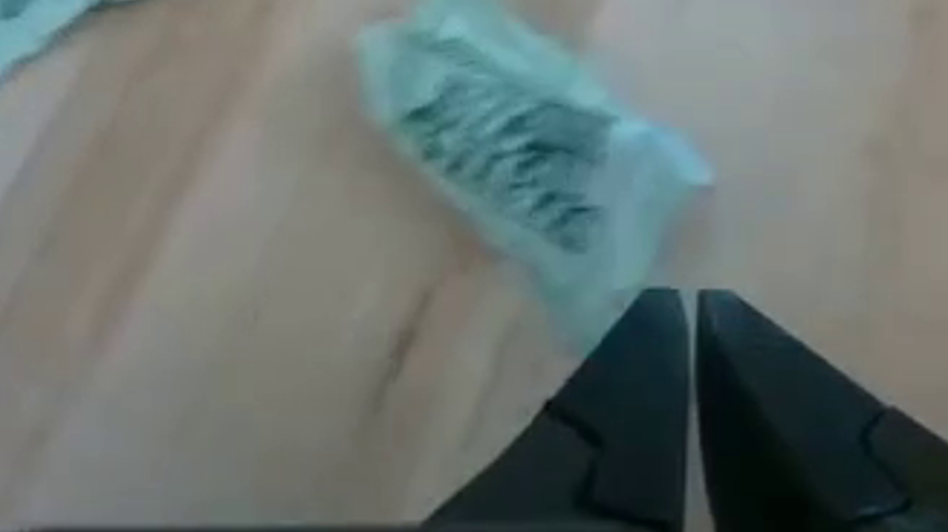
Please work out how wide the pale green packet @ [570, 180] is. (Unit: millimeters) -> About 25 millimeters
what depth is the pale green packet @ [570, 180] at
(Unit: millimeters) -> About 118 millimeters
